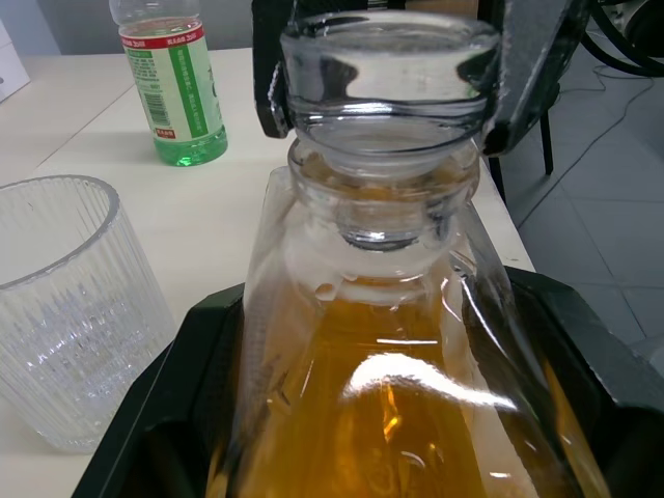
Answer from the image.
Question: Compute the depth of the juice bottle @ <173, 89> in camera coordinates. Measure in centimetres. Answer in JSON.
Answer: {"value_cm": 32}

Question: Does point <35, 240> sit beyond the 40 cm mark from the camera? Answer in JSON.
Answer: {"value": false}

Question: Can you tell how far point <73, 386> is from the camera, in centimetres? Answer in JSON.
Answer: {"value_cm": 15}

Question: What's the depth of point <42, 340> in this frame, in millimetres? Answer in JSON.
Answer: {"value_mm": 134}

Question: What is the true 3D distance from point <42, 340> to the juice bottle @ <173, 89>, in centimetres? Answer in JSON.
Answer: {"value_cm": 24}

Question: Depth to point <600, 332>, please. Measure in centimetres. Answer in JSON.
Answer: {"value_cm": 7}

